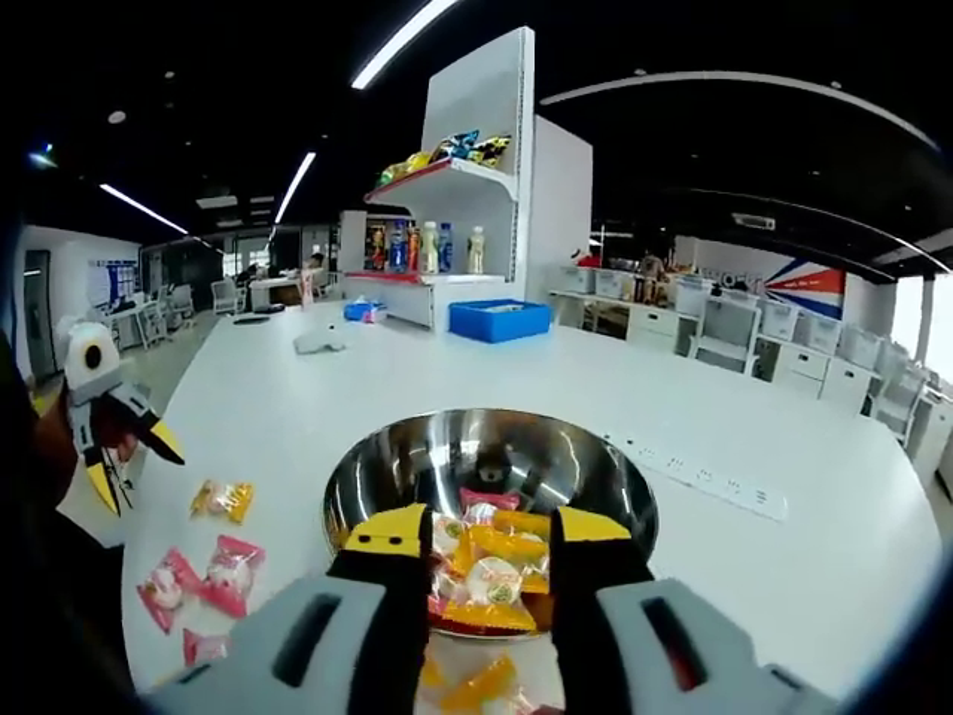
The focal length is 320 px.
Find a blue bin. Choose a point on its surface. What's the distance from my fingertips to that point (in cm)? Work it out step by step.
Where the fingertips would meet: pixel (516, 486), depth ≈ 12.8 cm
Blue bin: pixel (478, 319), depth ≈ 85.0 cm
Forward = object depth − fingertip depth = 85.0 − 12.8 = 72.2 cm
Right of the fingertips ≈ -4.2 cm
Down from the fingertips ≈ -16.1 cm
Total distance = √(forward² + right² + down²) = √(72.2² + (-4.2)² + (-16.1)²) = 74.1 cm
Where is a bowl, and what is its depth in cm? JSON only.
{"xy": [541, 458], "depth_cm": 24.0}
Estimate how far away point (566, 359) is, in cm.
73.3
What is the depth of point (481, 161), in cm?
93.4
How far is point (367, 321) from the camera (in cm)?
103.9
